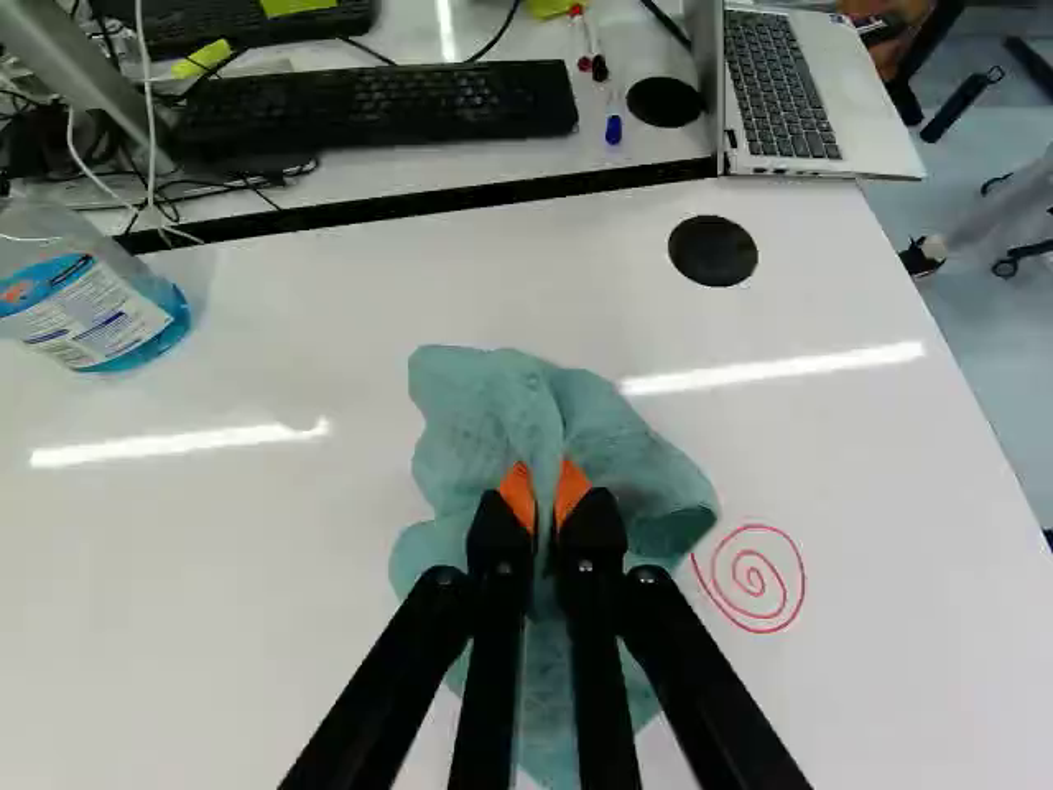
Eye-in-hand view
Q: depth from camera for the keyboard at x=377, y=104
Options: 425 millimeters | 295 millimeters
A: 425 millimeters
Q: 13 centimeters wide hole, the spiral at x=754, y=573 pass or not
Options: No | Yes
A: Yes
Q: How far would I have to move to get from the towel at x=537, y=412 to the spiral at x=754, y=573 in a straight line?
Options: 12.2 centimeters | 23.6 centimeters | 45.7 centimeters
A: 23.6 centimeters
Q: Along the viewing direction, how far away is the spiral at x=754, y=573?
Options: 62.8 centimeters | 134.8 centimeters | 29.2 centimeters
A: 29.2 centimeters
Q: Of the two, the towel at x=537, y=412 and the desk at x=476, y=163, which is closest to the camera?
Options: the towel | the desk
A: the towel
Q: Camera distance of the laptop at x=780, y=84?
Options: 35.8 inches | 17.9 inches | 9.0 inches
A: 17.9 inches
